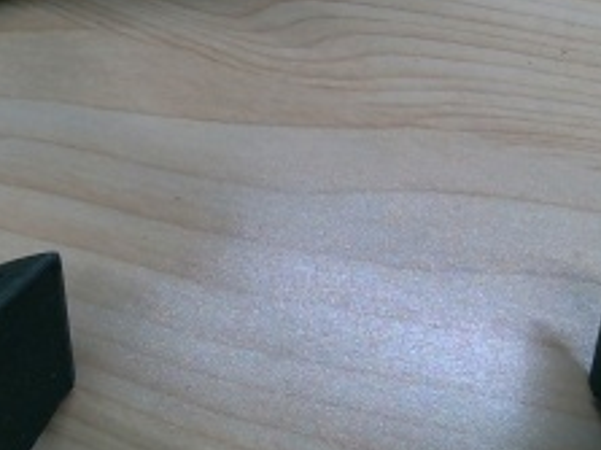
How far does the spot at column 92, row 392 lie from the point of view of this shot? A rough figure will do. 3 in
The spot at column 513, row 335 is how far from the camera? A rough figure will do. 3 in
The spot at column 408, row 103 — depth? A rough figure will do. 4 in
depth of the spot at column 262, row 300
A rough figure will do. 3 in
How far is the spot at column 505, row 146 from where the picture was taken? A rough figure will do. 4 in
